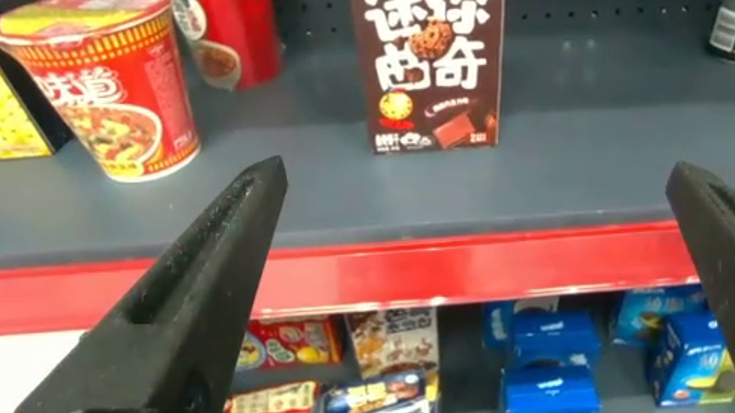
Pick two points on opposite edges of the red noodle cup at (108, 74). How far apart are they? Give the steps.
Actual span ≈ 8.7 cm
Edges: (60, 116), (173, 20)
Apparent span = √((173 − 60)² + (116 − 20)²) = 148 px
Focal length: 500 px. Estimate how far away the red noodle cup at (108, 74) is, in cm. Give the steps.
Depth = focal length × actual span / apparent span = 500 × 8.7 / 148 = 29.4 cm
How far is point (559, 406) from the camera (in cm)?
49.0
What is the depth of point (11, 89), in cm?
32.3
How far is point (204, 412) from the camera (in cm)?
7.9
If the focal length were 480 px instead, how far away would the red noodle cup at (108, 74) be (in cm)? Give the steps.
Depth = focal length × actual span / apparent span = 480 × 8.7 / 148 = 28.2 cm
